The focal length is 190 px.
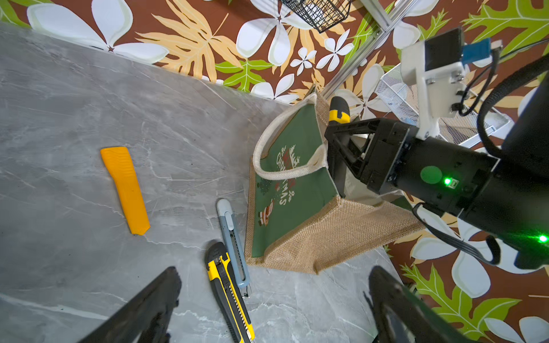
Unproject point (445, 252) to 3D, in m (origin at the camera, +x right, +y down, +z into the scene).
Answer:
(0.513, 0.231, 0.572)

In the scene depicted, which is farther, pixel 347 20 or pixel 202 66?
pixel 347 20

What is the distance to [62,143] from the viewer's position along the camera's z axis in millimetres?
284

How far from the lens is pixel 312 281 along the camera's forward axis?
41.4 centimetres

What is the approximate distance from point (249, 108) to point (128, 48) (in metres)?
0.320

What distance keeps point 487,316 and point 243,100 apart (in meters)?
0.883

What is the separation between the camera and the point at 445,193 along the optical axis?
16.3 centimetres

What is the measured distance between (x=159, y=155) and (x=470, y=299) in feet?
2.824

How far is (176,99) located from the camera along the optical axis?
0.457 m

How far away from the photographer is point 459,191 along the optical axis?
0.515ft

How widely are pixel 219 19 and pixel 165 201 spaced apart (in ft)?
1.399

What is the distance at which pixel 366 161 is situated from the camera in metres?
0.195

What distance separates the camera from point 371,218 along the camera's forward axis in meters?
0.297

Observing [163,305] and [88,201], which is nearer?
[163,305]

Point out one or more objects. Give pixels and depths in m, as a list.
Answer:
- yellow-and-black art knife [338, 112]: 0.264 m

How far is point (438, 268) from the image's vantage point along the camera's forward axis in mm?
585

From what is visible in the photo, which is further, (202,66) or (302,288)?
(202,66)

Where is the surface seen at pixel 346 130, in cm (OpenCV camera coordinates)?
(9.0, -4.5, 23.6)
